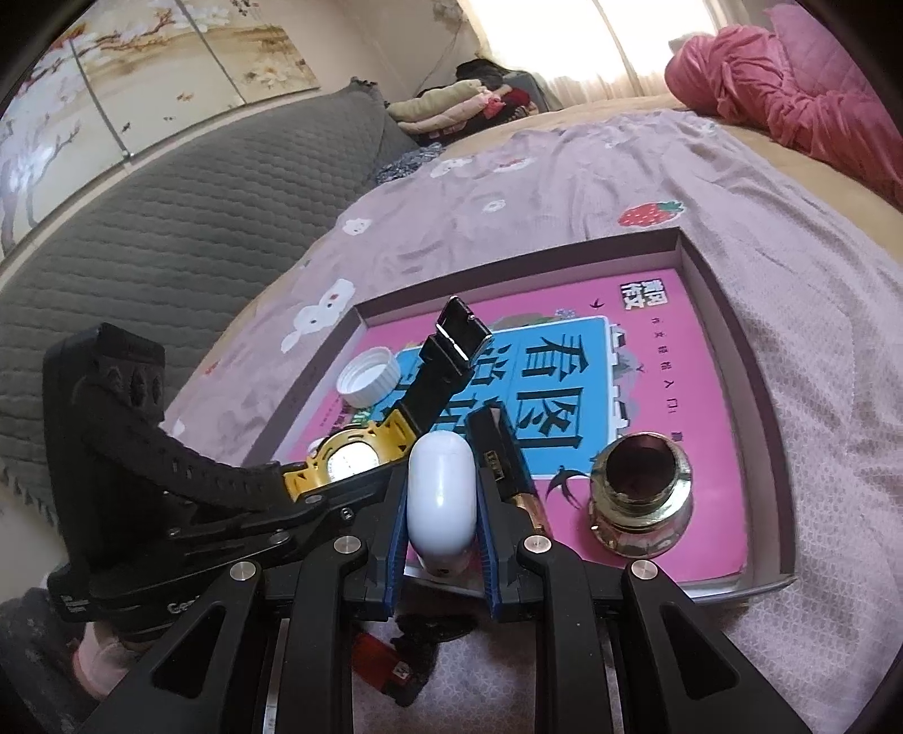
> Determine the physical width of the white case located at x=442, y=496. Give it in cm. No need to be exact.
2 cm.
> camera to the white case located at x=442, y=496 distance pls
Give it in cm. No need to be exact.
9 cm.
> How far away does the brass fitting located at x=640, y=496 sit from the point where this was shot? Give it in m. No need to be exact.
0.09 m.
